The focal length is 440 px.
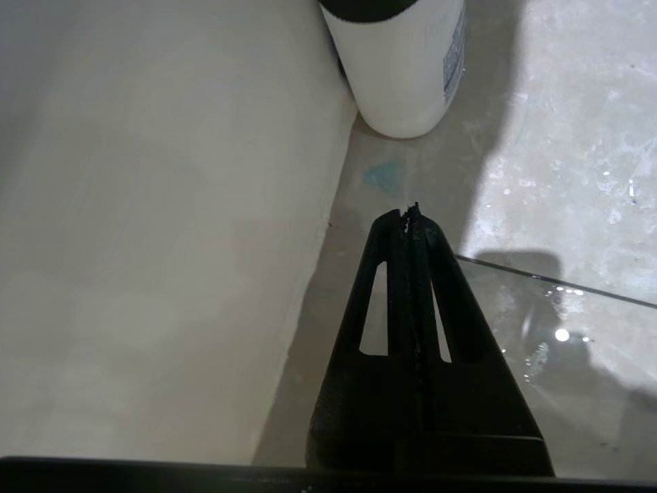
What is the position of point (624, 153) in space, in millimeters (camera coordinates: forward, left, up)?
(207, -146, 46)

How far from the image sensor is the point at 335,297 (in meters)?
0.23

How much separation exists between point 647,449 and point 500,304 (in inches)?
3.73

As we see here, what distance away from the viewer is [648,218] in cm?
20.4

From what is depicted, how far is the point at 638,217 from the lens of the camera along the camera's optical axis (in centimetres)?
20.4

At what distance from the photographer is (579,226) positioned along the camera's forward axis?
0.684ft

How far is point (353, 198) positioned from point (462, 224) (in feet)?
0.19

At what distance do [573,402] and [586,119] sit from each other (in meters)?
0.14

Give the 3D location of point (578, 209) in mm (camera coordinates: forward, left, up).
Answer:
(209, -123, 19)

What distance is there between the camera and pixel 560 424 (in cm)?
20.3

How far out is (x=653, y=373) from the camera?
0.20 m

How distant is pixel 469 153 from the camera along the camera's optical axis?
0.22 meters

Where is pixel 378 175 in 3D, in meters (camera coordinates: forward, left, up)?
(0.226, -0.025, 0.037)

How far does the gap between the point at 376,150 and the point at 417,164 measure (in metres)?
0.02

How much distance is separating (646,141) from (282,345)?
0.21 metres

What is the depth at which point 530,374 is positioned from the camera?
20.7 centimetres

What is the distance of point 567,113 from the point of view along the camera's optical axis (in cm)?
21.3

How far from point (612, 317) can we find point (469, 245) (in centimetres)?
7.6
